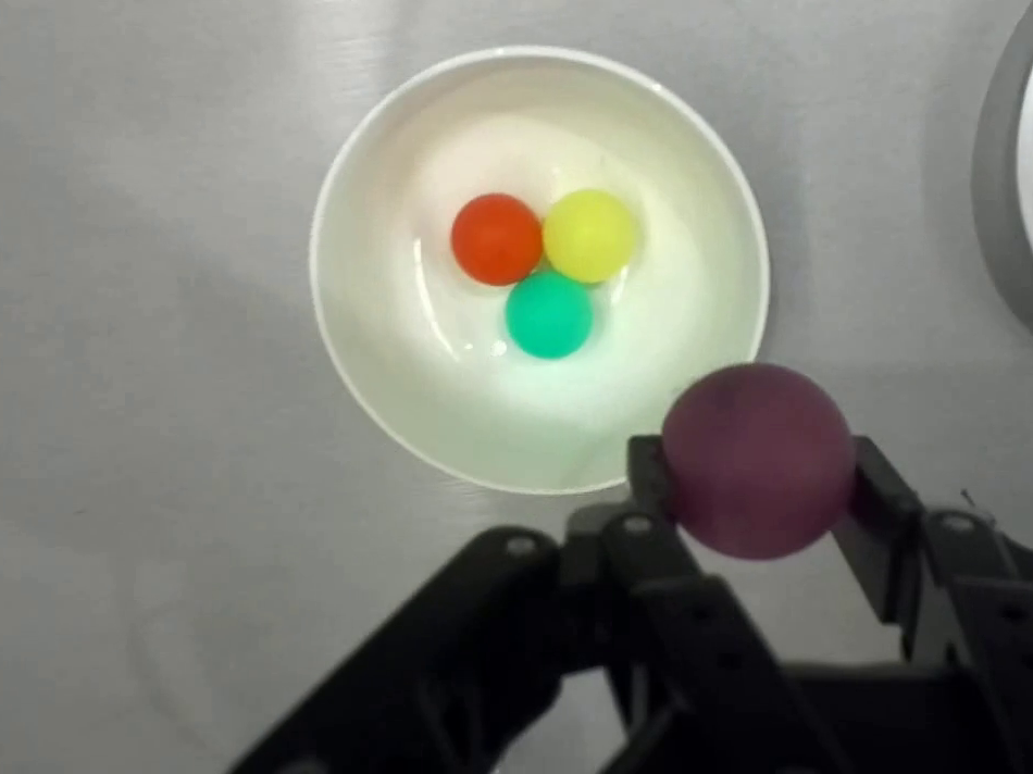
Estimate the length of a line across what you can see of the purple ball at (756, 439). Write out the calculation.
Real size ~ 4.1 cm
Edge pixels: (745, 364), (776, 559)
Apparent size = sqrt((776 - 745)**2 + (559 - 364)**2) = 197 px
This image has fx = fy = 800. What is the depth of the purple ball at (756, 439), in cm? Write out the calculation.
Distance = focal length * real size / apparent size = 800 * 4.1 / 197 = 16.6 cm
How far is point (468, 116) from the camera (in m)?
0.323
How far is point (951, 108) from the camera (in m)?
0.347
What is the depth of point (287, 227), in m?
0.377
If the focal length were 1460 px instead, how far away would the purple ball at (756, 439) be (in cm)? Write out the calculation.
Distance = focal length * real size / apparent size = 1460 * 4.1 / 197 = 30.4 cm
